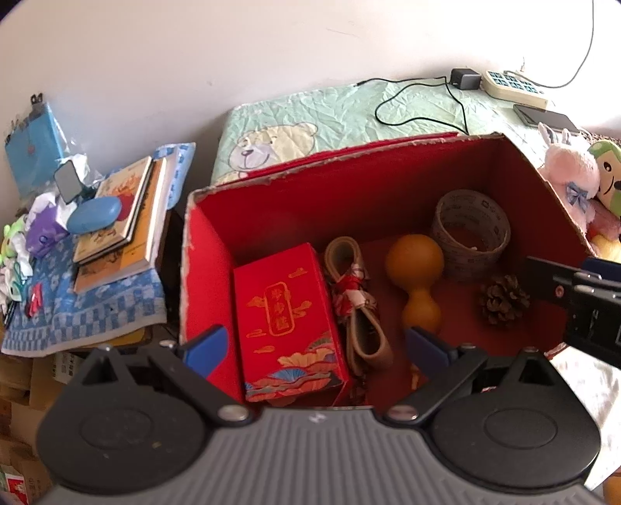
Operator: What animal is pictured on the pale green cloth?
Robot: A cartoon bear
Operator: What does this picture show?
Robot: A gripper is in front of an open red box holding a smaller red box, a rolled strap, a gourd, a roll of tape and a pine cone, with stuffed toys and stacked books nearby.
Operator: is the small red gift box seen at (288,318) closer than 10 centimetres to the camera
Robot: No.
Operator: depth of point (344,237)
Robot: 29.9 centimetres.
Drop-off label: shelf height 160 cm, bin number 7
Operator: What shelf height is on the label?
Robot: 160 cm
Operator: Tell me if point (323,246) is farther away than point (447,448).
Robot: Yes.
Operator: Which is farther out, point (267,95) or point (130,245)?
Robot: Point (267,95).
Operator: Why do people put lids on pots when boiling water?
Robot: A lid traps heat, so the water boils faster and uses less energy.
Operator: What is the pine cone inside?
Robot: The large open red box
